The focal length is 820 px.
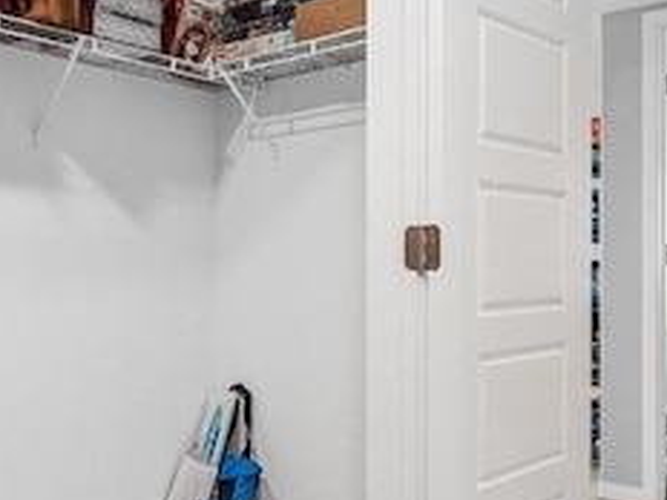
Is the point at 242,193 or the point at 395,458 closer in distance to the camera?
the point at 395,458

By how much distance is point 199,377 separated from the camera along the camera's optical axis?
3263mm

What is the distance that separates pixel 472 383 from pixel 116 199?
1721 mm

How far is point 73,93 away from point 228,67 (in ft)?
1.76

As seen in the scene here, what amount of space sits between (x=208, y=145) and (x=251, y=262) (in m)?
0.51

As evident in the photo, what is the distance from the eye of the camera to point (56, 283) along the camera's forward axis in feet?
9.07

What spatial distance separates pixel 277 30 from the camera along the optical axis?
8.97 ft

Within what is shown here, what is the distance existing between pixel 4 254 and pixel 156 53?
0.82 metres

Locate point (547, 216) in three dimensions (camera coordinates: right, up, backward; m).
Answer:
(0.51, 0.08, -1.92)

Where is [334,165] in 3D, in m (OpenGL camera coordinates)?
(0.01, 0.31, -2.97)

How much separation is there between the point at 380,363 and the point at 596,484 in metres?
2.50

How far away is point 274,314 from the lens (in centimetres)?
313

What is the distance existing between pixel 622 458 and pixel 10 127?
2863 millimetres

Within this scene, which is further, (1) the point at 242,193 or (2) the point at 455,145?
(1) the point at 242,193

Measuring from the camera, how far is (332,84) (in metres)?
2.98

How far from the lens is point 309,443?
3.05 metres

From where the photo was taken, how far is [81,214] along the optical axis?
2.84m

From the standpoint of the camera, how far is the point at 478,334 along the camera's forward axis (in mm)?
1699

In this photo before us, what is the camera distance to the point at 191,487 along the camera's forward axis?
2.99m

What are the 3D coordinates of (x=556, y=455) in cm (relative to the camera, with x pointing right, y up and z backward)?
(54, -49, -195)
